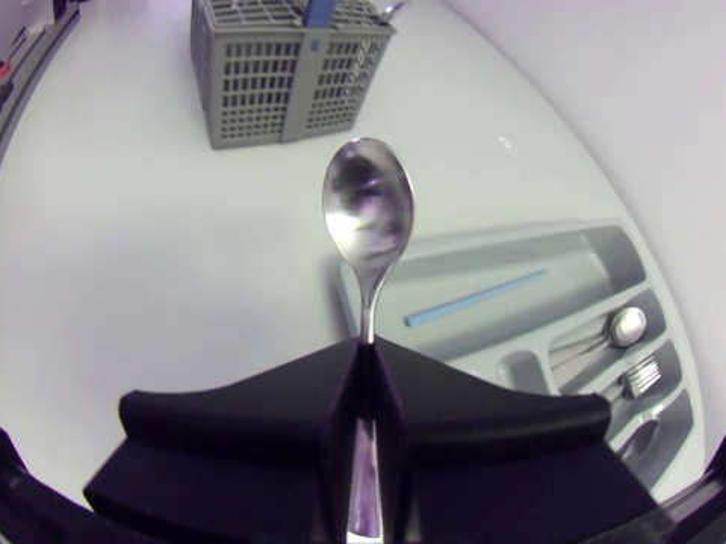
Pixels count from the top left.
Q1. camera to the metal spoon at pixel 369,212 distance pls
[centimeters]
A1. 10.1

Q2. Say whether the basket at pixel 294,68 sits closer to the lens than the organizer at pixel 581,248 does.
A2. Yes.

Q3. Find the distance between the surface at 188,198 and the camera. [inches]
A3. 9.5

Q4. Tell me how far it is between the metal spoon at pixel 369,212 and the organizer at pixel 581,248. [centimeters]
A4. 34.7

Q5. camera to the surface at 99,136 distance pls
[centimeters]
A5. 23.6

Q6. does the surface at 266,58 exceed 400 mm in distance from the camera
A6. No.

